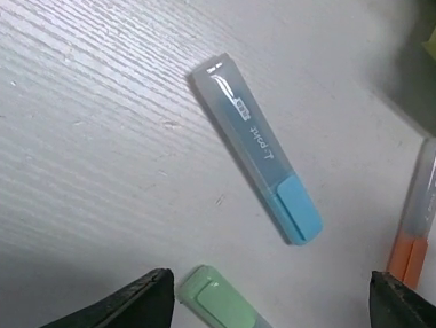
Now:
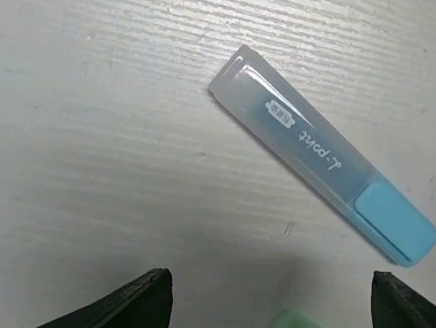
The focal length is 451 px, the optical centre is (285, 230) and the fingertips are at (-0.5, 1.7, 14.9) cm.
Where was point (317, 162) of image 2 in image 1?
[257, 151]
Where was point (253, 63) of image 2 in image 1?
[227, 67]
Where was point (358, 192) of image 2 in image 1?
[280, 180]
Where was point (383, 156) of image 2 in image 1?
[295, 161]
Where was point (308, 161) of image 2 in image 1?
[251, 148]
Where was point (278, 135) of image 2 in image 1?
[235, 124]
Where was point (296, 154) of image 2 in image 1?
[244, 141]
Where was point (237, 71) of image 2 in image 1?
[215, 69]
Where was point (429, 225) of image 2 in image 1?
[319, 217]
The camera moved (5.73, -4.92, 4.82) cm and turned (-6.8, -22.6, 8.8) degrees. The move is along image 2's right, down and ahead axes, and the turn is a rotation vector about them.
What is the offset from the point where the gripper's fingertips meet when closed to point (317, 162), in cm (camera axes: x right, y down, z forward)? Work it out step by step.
Match in image 1: (257, 151)
Lens distortion: small
Without the rotation = (257, 151) rotated by (6.8, 22.6, -8.8) degrees = (424, 80)
Parallax in x = 424 - 317 = 107 px
Pixels from centre = 424 - 285 = 139 px
Depth = (focal length · move right - pixels from centre · move ahead) / parallax = (451 · 5.73 - 139 · 4.82) / 107 = (2584.23 - 669.98) / 107 = 1914.25 / 107 = 17.9 cm
Right of the camera = (x - centre x) · depth / focal length = (317 - 285) · 17.9 / 451 = 1.3 cm
Down from the camera = (y - centre y) · depth / focal length = (162 - 230) · 17.9 / 451 = -2.7 cm
From the fingertips = (right, down, depth) - fingertips = (1.3, -2.7, 17.9) - (-0.5, 1.7, 14.9) = (1.8, -4.4, 3.0) cm
Is that point where the fingertips would close? no
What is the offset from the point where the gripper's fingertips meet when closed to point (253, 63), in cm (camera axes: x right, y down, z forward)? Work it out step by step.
Match in image 1: (227, 67)
Lens distortion: small
Without the rotation = (227, 67) rotated by (6.8, 22.6, -8.8) degrees = (378, -3)
Parallax in x = 378 - 253 = 125 px
Pixels from centre = 378 - 285 = 93 px
Depth = (focal length · move right - pixels from centre · move ahead) / parallax = (451 · 5.73 - 93 · 4.82) / 125 = (2584.23 - 448.26) / 125 = 2135.97 / 125 = 17.1 cm
Right of the camera = (x - centre x) · depth / focal length = (253 - 285) · 17.1 / 451 = -1.2 cm
Down from the camera = (y - centre y) · depth / focal length = (63 - 230) · 17.1 / 451 = -6.3 cm
From the fingertips = (right, down, depth) - fingertips = (-1.2, -6.3, 17.1) - (-0.5, 1.7, 14.9) = (-0.7, -8.0, 2.2) cm
Is that point where the fingertips would close? no
